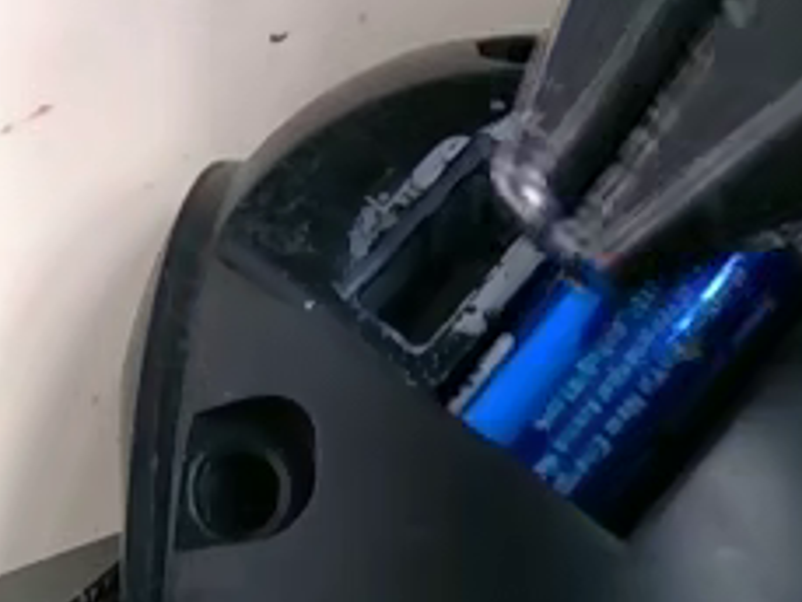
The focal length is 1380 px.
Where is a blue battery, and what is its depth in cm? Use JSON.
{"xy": [600, 383], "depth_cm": 8.0}
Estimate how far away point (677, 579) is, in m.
0.078
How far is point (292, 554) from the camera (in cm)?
7.9
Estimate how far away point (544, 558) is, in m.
0.078
